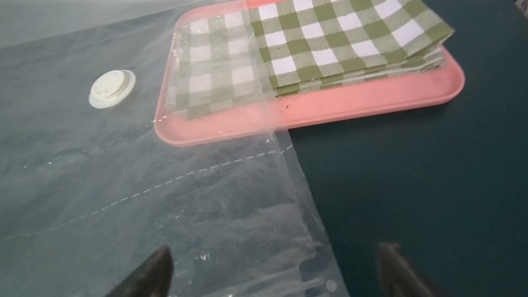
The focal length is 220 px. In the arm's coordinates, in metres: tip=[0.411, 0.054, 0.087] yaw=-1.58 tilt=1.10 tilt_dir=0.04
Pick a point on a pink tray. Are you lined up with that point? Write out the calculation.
Pink tray: pixel (420, 90)
Where the gripper would land if lowered vertically: (276, 280)
Offset right in the picture ~ 0.156 m
Offset up in the picture ~ 0.159 m
Picture right, in the arm's axes = (cos(yaw), sin(yaw)) = (cos(-1.58), sin(-1.58)) = (-0.009, -1.000)
Picture up, in the arm's axes = (-sin(yaw), cos(yaw)) = (1.000, -0.009)
Move = offset right * picture right + offset up * picture up = 0.156 * (-0.009, -1.000) + 0.159 * (1.000, -0.009) = (0.158, -0.157) m
Target = tip + move = (0.411, 0.054) + (0.158, -0.157) = (0.569, -0.103) m
Length of the move = sqrt(0.158**2 + (-0.157)**2) = 0.223 m
Lined up (within 0.02 m)? 0.223 >= 0.02, so no
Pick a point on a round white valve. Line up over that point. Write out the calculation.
Round white valve: pixel (112, 87)
Where the gripper would land if lowered vertically: (276, 280)
Offset right in the picture ~ -0.201 m
Offset up in the picture ~ 0.192 m
Picture right, in the arm's axes = (cos(yaw), sin(yaw)) = (cos(-1.58), sin(-1.58)) = (-0.009, -1.000)
Picture up, in the arm's axes = (-sin(yaw), cos(yaw)) = (1.000, -0.009)
Move = offset right * picture right + offset up * picture up = -0.201 * (-0.009, -1.000) + 0.192 * (1.000, -0.009) = (0.194, 0.199) m
Target = tip + move = (0.411, 0.054) + (0.194, 0.199) = (0.605, 0.253) m
Length of the move = sqrt(0.194**2 + 0.199**2) = 0.278 m
Lined up before the move (within 0.02 m)? 0.278 >= 0.02, so no
